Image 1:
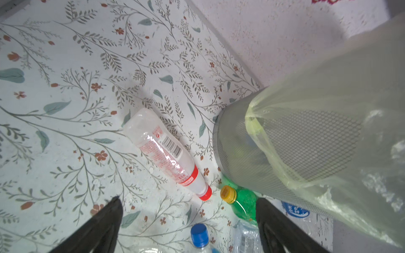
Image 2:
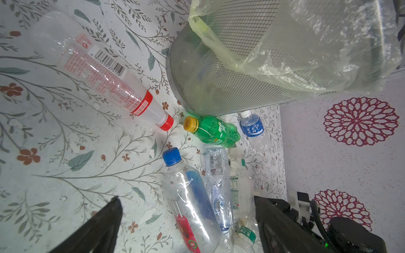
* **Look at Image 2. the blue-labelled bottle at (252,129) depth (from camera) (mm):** 454
